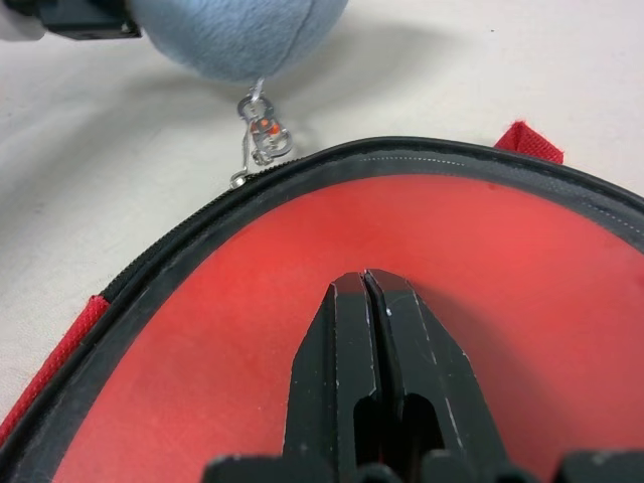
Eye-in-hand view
closer to viewer the spot at (413, 234) vs the small metal clasp at (260, 135): the spot at (413, 234)
the spot at (568, 109) distance from viewpoint: 0.160 m
the small metal clasp at (260, 135) distance from the spot at (413, 234): 0.080 m
